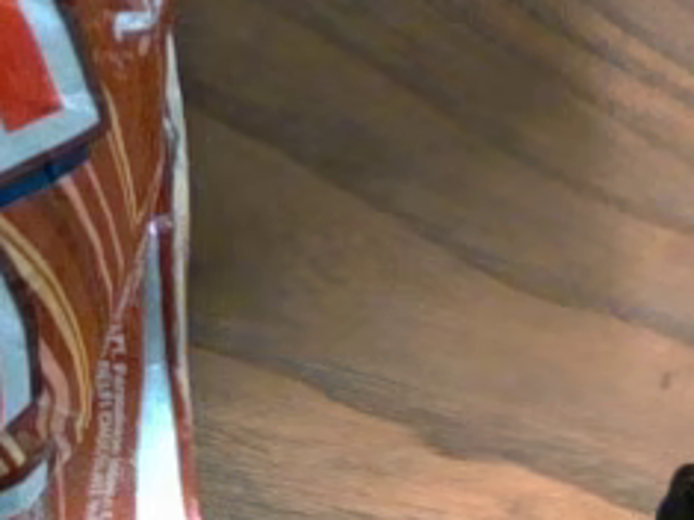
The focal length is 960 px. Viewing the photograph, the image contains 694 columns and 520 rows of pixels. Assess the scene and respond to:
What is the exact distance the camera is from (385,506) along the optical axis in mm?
136

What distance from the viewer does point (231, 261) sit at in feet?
0.372

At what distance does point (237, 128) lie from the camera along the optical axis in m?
0.110

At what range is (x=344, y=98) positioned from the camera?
4.60 inches

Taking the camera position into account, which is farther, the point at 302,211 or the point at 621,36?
the point at 621,36

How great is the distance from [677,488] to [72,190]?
0.211ft

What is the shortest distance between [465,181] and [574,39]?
0.027m

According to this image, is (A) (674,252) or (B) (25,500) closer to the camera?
(B) (25,500)

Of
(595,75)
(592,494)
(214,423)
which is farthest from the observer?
(592,494)

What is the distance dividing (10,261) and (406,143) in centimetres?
6.5

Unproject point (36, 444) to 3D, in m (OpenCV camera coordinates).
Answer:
(-0.024, 0.014, 0.074)

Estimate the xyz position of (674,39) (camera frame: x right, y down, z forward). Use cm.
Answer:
(5.0, -3.4, 14.7)

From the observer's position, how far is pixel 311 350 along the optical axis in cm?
12.3

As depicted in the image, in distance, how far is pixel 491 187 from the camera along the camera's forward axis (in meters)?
0.133

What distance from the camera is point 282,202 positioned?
0.115 metres

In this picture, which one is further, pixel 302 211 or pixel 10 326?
pixel 302 211

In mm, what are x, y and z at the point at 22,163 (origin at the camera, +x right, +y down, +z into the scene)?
(-24, -7, 68)

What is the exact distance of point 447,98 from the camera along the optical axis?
0.412 feet

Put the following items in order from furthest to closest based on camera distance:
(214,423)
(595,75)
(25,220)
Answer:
(595,75)
(214,423)
(25,220)

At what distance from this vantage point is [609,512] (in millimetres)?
164

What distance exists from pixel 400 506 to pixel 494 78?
0.199 ft

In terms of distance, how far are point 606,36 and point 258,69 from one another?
0.188ft

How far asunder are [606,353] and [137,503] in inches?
3.50
